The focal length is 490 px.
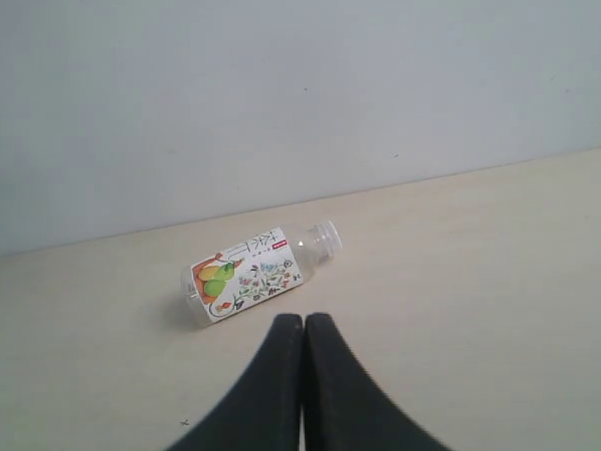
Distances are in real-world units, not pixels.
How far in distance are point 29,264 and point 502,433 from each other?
71.2 cm

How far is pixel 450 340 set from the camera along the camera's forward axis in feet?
1.250

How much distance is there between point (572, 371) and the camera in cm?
32.8

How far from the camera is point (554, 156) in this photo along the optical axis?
543 mm

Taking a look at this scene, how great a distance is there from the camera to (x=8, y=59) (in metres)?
0.591

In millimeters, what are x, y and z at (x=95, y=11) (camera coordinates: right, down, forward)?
(-223, -233, 537)

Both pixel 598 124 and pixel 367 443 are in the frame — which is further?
pixel 598 124

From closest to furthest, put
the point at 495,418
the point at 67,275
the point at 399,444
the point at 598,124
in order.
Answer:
the point at 399,444 < the point at 495,418 < the point at 598,124 < the point at 67,275

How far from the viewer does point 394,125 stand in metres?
0.558

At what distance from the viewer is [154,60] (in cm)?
55.9

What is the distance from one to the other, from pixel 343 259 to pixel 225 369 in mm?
161

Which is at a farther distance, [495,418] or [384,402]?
[495,418]

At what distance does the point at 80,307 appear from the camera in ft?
1.995

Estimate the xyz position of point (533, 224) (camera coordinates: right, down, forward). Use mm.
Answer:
(217, -1, 463)

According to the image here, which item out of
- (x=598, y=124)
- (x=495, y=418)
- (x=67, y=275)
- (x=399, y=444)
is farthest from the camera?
(x=67, y=275)

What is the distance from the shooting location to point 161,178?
66.0 centimetres

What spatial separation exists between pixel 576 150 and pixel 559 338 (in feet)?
0.929

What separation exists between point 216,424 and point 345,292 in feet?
1.312

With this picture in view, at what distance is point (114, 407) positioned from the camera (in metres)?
0.444

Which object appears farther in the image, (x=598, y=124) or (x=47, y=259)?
(x=47, y=259)

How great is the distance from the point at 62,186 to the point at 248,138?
0.966 ft

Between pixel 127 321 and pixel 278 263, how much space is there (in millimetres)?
194

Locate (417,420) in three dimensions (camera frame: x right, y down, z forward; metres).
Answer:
(0.078, 0.130, 0.334)
